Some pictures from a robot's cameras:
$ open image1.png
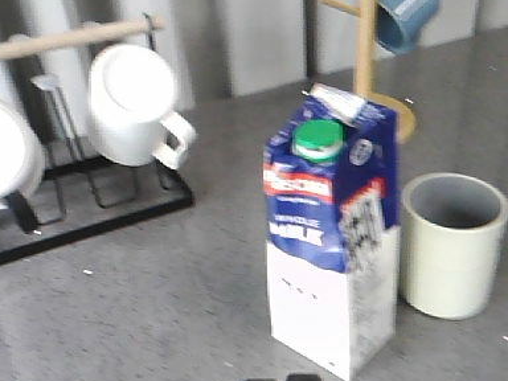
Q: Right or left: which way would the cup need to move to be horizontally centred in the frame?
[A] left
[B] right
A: [A] left
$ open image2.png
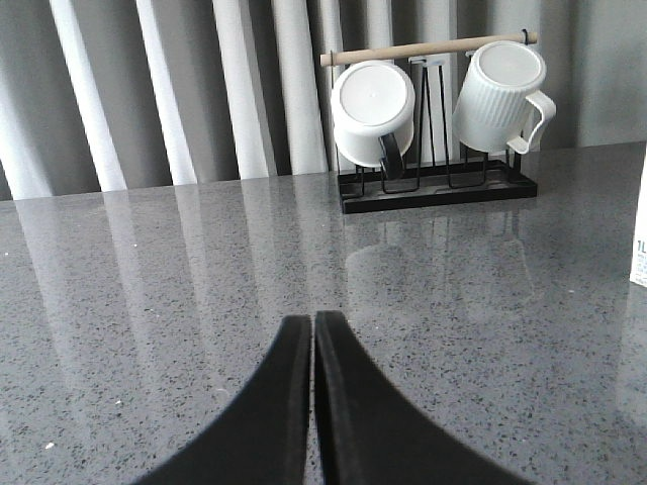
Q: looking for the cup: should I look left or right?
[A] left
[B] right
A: [B] right
